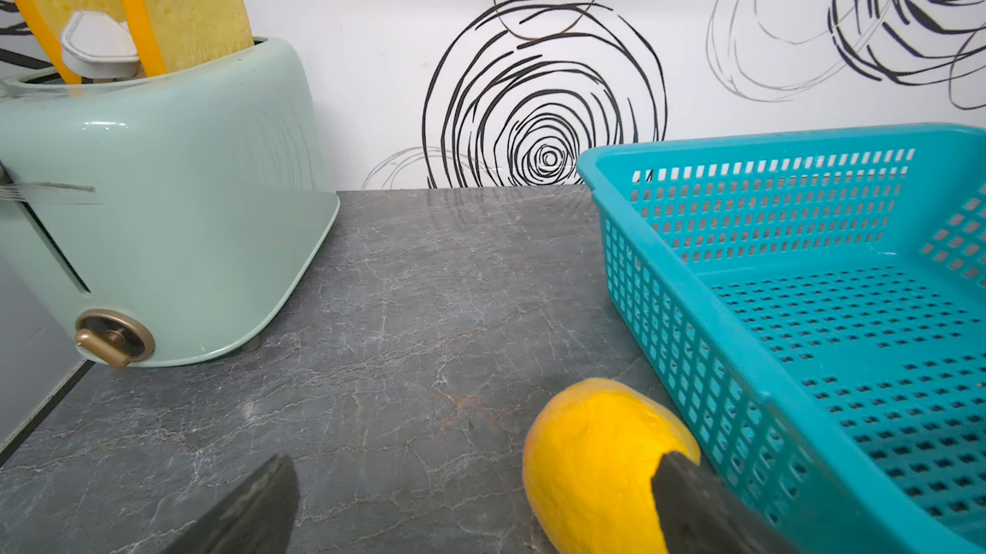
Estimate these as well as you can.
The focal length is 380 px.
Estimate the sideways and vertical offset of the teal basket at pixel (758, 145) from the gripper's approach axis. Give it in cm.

Right 22.0 cm, up 2.7 cm

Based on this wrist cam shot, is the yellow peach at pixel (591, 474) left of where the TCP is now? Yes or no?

No

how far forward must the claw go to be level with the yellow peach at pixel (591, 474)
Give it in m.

0.028 m

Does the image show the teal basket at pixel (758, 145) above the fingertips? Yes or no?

Yes

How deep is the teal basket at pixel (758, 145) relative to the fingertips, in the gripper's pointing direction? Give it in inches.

9.2 in

